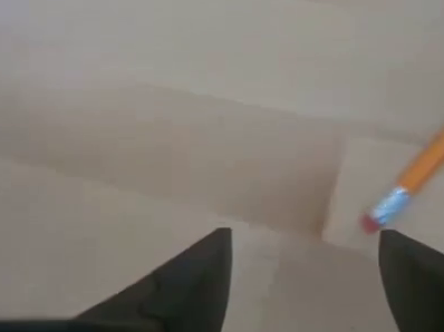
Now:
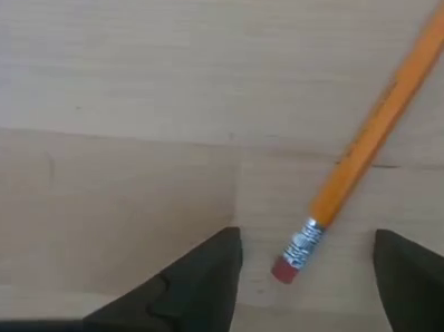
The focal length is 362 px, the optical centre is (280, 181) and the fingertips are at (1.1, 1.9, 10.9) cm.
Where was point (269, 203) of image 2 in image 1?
[366, 171]
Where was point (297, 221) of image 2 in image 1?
[386, 187]
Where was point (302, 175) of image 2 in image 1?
[397, 154]
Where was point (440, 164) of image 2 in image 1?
out of view
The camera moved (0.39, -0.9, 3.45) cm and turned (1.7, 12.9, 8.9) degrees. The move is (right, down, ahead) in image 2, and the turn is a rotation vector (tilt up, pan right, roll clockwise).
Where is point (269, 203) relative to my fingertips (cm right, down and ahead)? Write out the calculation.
In image 1: (366, 171)
Lens distortion: small
Corrected for the turn = (366, 171) rotated by (-1.7, -12.9, -8.9) degrees = (282, 175)
Disparity in y = 175 - 203 = -28 px
Pixels from centre = 175 - 181 = -6 px
Depth = (focal length × move down - pixels from centre × move ahead) / disparity = (362 × (-0.9) - (-6) × 3.45) / (-28) = (-325.8 - (-20.7)) / (-28) = -305.1 / (-28) = 10.9 cm
Right of the camera = (x - centre x) × depth / focal length = (269 - 280) × 10.9 / 362 = -0.3 cm
Down from the camera = (y - centre y) × depth / focal length = (203 - 181) × 10.9 / 362 = 0.7 cm
From the fingertips = (right, down, depth) - fingertips = (-0.3, 0.7, 10.9) - (1.1, 1.9, 10.9) = (-1.4, -1.2, 0.0) cm
Between the fingers? maybe
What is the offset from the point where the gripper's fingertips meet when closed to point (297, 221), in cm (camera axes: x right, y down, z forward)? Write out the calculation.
In image 1: (386, 187)
Lens distortion: small
Corrected for the turn = (386, 187) rotated by (-1.7, -12.9, -8.9) degrees = (302, 188)
Disparity in y = 188 - 221 = -33 px
Pixels from centre = 188 - 181 = 7 px
Depth = (focal length × move down - pixels from centre × move ahead) / disparity = (362 × (-0.9) - 7 × 3.45) / (-33) = (-325.8 - 24.15) / (-33) = -349.95 / (-33) = 10.6 cm
Right of the camera = (x - centre x) × depth / focal length = (297 - 280) × 10.6 / 362 = 0.5 cm
Down from the camera = (y - centre y) × depth / focal length = (221 - 181) × 10.6 / 362 = 1.2 cm
From the fingertips = (right, down, depth) - fingertips = (0.5, 1.2, 10.6) - (1.1, 1.9, 10.9) = (-0.6, -0.7, -0.3) cm
Between the fingers? yes
